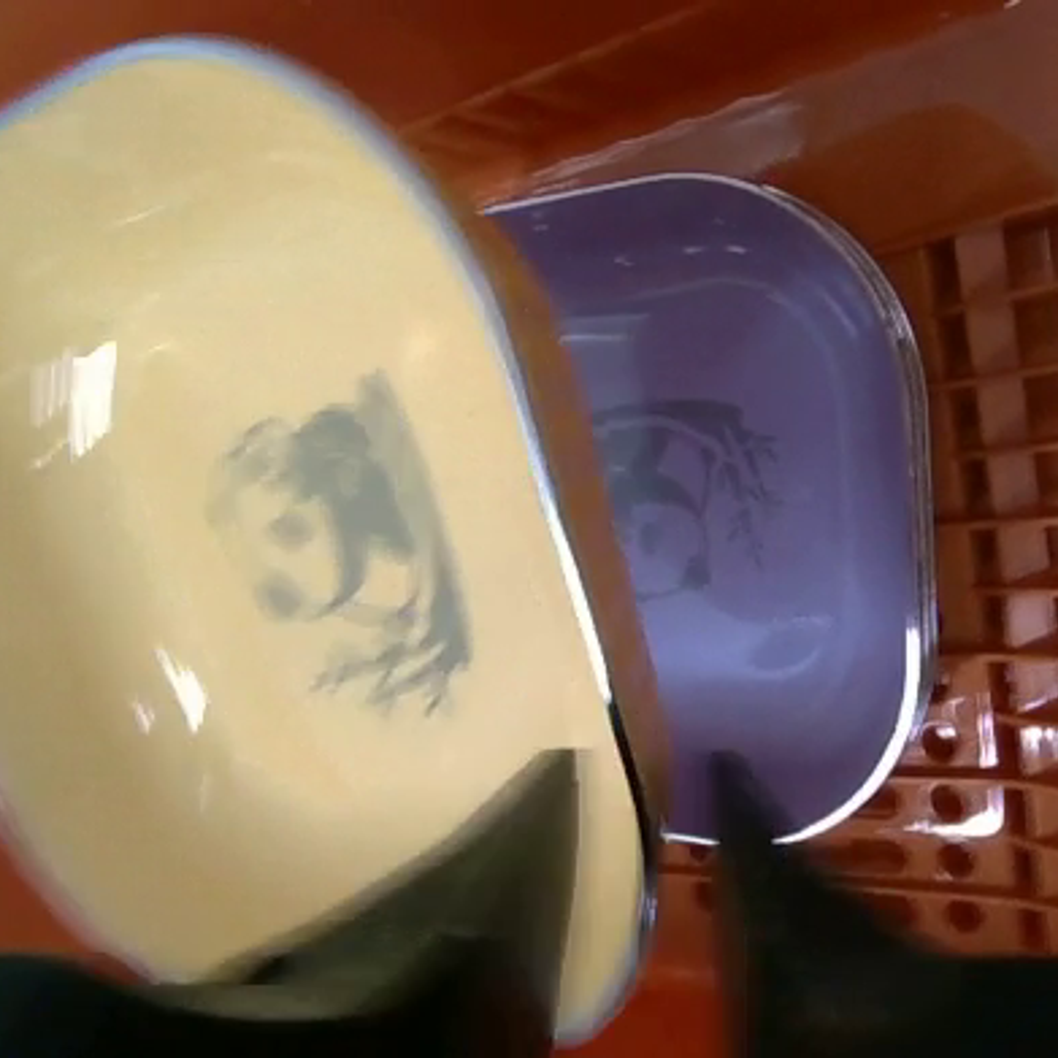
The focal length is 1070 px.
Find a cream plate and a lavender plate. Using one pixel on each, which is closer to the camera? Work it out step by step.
Cream plate: pixel (209, 466), depth ~ 17.0 cm
Lavender plate: pixel (740, 339), depth ~ 23.9 cm
Comparison: 17.0 < 23.9
Closer: cream plate
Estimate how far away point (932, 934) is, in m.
0.279
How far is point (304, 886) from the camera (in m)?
0.179
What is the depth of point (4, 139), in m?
0.137
